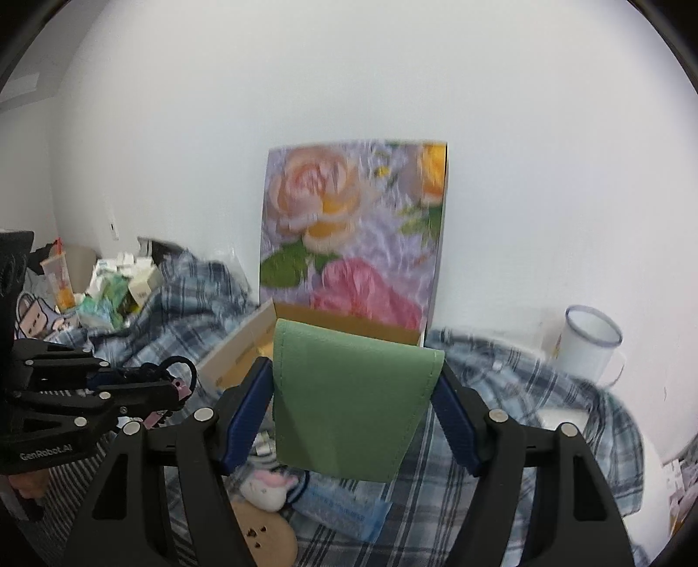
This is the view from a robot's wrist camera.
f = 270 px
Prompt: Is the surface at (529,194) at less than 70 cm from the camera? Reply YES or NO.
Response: YES

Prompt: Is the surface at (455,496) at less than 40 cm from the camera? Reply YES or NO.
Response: YES

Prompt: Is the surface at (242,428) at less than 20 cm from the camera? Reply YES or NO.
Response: YES

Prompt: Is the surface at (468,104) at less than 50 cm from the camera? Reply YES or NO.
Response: YES

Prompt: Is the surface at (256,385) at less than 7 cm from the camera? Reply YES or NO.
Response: NO

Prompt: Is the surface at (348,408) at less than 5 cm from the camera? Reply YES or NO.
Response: NO

